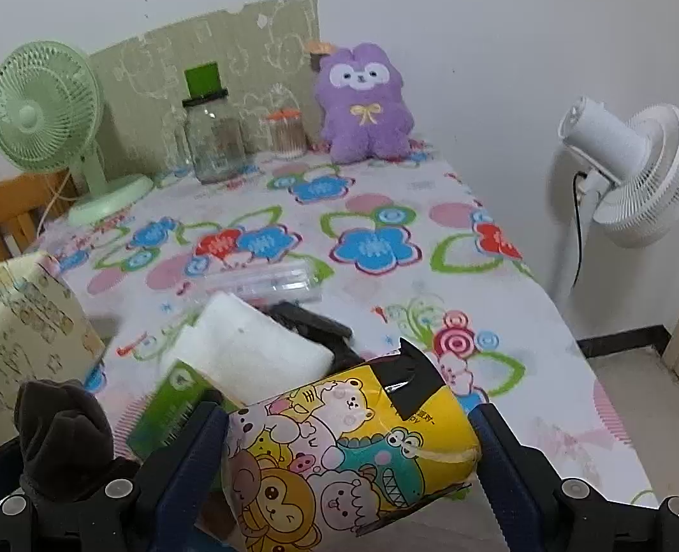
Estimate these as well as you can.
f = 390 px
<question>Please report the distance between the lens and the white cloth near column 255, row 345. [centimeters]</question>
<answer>Approximately 19.2 cm</answer>
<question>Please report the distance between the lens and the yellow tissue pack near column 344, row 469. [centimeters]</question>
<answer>Approximately 9.6 cm</answer>
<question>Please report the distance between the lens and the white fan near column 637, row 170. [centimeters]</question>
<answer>Approximately 50.4 cm</answer>
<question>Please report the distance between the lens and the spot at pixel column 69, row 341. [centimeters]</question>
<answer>Approximately 23.4 cm</answer>
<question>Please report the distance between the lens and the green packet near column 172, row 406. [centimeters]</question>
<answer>Approximately 16.1 cm</answer>
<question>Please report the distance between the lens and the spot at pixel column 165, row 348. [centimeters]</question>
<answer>Approximately 27.5 cm</answer>
